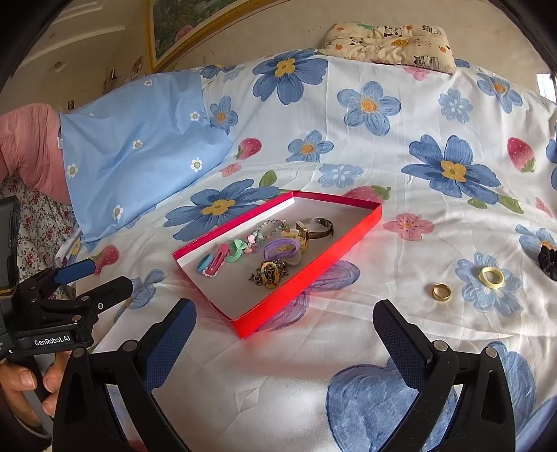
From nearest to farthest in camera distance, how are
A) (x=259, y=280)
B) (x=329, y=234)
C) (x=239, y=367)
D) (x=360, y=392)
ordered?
1. (x=360, y=392)
2. (x=239, y=367)
3. (x=259, y=280)
4. (x=329, y=234)

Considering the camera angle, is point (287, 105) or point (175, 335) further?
point (287, 105)

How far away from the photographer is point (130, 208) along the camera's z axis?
1.711 ft

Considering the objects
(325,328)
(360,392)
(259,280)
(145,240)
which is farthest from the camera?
(145,240)

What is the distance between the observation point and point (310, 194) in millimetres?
436

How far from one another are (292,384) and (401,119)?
2.091 feet

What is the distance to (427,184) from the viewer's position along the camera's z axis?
39.3 cm

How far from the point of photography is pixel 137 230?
47.1 cm

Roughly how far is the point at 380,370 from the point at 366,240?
197mm

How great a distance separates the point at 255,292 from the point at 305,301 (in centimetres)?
6.5

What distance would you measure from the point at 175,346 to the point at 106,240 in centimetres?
58.2

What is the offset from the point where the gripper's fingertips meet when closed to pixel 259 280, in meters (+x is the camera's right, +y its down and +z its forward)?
(-0.030, 0.015, 0.128)

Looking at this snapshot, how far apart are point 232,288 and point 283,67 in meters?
0.688

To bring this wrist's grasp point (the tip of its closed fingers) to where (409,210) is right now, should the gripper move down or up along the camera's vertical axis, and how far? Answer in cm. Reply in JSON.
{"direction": "up", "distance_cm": 8.5}

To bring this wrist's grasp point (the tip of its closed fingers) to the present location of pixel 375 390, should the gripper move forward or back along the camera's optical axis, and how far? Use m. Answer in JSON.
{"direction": "back", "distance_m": 0.022}

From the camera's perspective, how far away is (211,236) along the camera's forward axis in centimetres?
36.6

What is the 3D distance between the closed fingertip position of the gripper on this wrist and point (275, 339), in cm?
7.1

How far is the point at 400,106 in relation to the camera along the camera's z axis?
17.71 inches

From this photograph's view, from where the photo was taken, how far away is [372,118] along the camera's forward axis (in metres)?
0.491

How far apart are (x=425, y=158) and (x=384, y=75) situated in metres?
0.267

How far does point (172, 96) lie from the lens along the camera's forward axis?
0.700m

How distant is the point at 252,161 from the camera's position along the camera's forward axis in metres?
0.690

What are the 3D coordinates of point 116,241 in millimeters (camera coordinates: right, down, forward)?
(-441, 8, 444)

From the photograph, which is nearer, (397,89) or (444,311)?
(444,311)

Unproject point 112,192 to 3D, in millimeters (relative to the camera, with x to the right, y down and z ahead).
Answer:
(-547, -148, 518)

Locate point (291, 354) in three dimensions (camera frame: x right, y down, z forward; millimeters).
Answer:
(7, 96, 158)

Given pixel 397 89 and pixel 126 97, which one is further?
pixel 126 97
